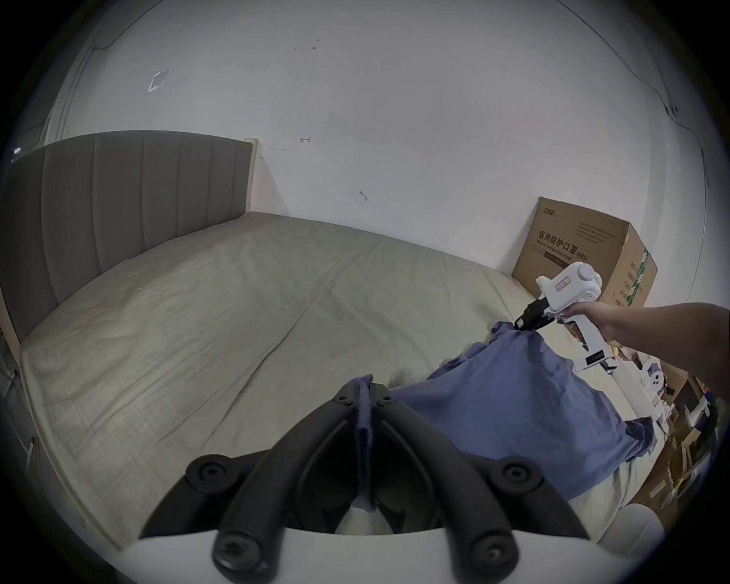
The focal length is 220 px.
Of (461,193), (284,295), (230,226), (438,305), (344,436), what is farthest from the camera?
(461,193)

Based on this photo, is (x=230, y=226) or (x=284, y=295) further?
(x=230, y=226)

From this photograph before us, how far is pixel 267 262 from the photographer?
1.601ft

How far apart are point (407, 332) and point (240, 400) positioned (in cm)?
28.0

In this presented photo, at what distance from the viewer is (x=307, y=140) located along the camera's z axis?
83.7cm

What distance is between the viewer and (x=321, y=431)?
0.066 m

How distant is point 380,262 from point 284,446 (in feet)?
2.047

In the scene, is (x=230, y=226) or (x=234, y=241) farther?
(x=230, y=226)

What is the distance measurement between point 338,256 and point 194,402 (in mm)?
518

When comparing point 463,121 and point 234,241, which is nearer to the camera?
point 234,241

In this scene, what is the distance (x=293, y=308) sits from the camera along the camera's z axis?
35.6 cm

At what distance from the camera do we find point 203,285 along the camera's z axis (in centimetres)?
34.2

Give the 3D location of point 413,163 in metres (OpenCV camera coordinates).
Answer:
(0.226, -0.602, 0.873)

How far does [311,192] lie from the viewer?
95.9 centimetres

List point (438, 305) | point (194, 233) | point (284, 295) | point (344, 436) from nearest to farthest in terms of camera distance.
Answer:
point (344, 436) → point (284, 295) → point (438, 305) → point (194, 233)

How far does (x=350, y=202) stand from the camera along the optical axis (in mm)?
976

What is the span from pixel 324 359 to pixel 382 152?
0.948 metres

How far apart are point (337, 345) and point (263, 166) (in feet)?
3.415

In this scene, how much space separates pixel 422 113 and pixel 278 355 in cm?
110.1

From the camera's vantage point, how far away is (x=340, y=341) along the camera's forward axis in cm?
31.4

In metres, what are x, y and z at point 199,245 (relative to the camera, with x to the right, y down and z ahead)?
(-0.479, -0.138, 0.496)

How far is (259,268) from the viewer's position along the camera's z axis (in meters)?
0.452

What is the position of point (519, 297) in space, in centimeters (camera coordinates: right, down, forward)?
(63.3, 1.7, 73.8)
